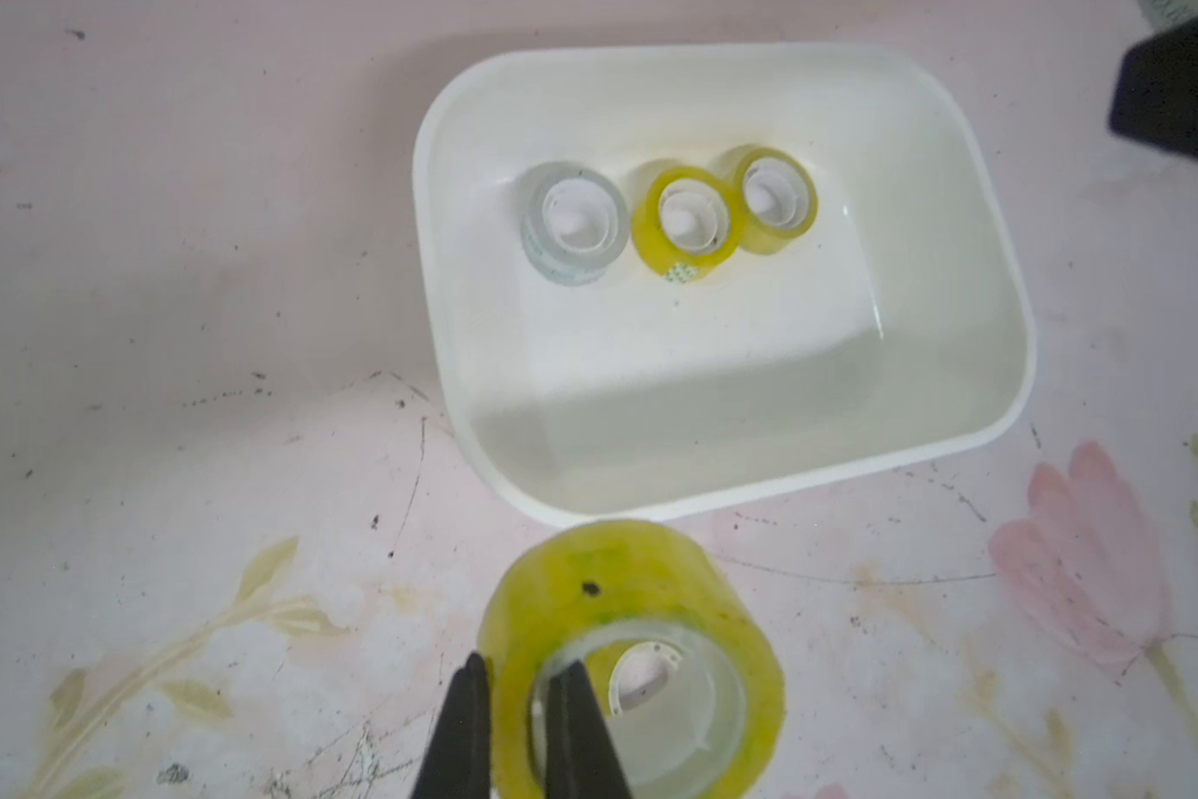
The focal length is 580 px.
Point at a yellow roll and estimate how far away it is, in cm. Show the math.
Location: (688, 191)
Endpoints: (654, 269), (721, 180)
Span in pixels = sqrt((721 - 654)^2 + (269 - 180)^2) = 111 px
True span ≈ 5.4 cm
Depth = focal length * true span / span in pixels = 580 * 5.4 / 111 = 28.2 cm
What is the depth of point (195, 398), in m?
0.231
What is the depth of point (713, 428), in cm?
26.9
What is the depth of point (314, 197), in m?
0.256
